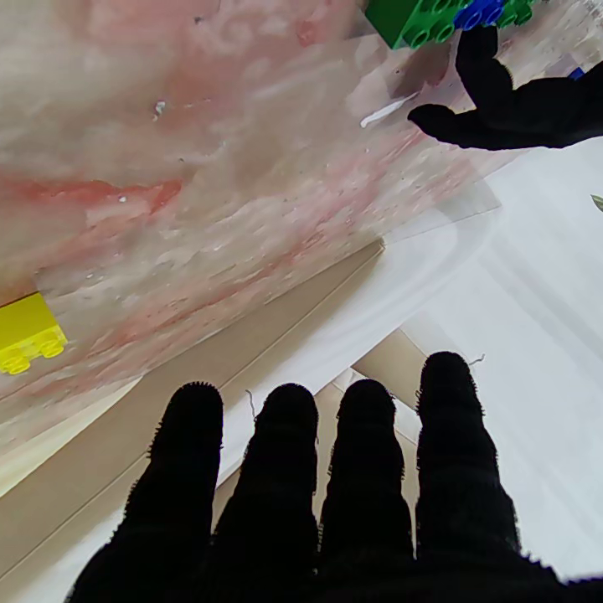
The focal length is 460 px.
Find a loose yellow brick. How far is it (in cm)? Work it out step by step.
Pixel: (14, 332)
Endpoints: (2, 305), (30, 361)
Apparent span = sqrt((30 - 2)**2 + (361 - 305)**2) = 63 px
Physical span ~ 3.0 cm
Depth = focal length * physical span / apparent span = 460 * 3.0 / 63 = 21.9 cm
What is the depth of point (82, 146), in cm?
15.4
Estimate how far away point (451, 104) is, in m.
0.332
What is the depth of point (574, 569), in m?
0.575
